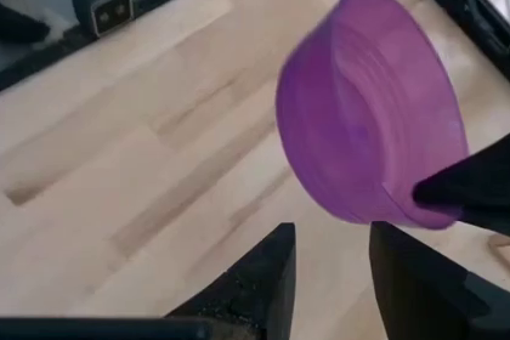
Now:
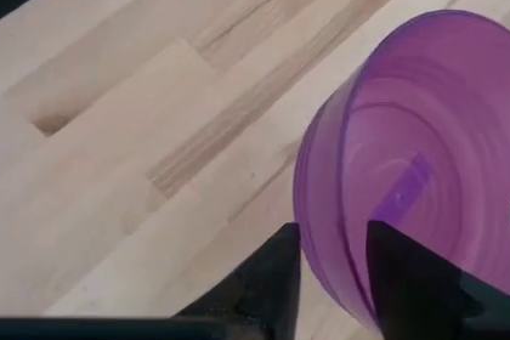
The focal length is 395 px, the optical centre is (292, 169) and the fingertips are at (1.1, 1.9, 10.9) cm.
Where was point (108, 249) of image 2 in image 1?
[73, 305]
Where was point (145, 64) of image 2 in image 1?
[110, 144]
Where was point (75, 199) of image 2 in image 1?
[42, 263]
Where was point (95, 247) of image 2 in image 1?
[58, 306]
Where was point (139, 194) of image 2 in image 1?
[101, 257]
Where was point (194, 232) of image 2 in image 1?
[151, 290]
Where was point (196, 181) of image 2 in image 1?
[153, 245]
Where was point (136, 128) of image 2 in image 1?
[101, 198]
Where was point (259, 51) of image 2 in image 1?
[209, 134]
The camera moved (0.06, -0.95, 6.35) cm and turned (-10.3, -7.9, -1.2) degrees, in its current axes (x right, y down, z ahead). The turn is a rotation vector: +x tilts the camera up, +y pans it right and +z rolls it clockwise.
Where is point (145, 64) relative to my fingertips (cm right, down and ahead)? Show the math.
Match in image 1: (110, 144)
Lens distortion: small
Corrected for the turn = (110, 144) rotated by (10.3, 7.9, 1.2) degrees = (170, 71)
Parallax in x = 170 - 145 = 25 px
Pixels from centre = 170 - 292 = -122 px
Depth = (focal length * move right - pixels from centre * move ahead) / parallax = (395 * 0.06 - (-122) * 6.35) / 25 = (23.7 - (-774.7)) / 25 = 798.4 / 25 = 31.9 cm
Right of the camera = (x - centre x) * depth / focal length = (145 - 292) * 31.9 / 395 = -11.9 cm
Down from the camera = (y - centre y) * depth / focal length = (64 - 169) * 31.9 / 395 = -8.5 cm
Offset = (right, down, depth) - fingertips = (-11.9, -8.5, 31.9) - (1.1, 1.9, 10.9) = (-13.0, -10.4, 21.0) cm
Between the fingers? no
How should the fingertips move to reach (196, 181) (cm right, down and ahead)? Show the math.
Match in image 1: (153, 245)
Lens distortion: small
Corrected for the turn = (153, 245) rotated by (10.3, 7.9, 1.2) degrees = (213, 169)
Parallax in x = 213 - 196 = 17 px
Pixels from centre = 213 - 292 = -79 px
Depth = (focal length * move right - pixels from centre * move ahead) / parallax = (395 * 0.06 - (-79) * 6.35) / 17 = (23.7 - (-501.65)) / 17 = 525.35 / 17 = 30.9 cm
Right of the camera = (x - centre x) * depth / focal length = (196 - 292) * 30.9 / 395 = -7.5 cm
Down from the camera = (y - centre y) * depth / focal length = (181 - 169) * 30.9 / 395 = 0.9 cm
Offset = (right, down, depth) - fingertips = (-7.5, 0.9, 30.9) - (1.1, 1.9, 10.9) = (-8.6, -1.0, 20.0) cm
Between the fingers? no
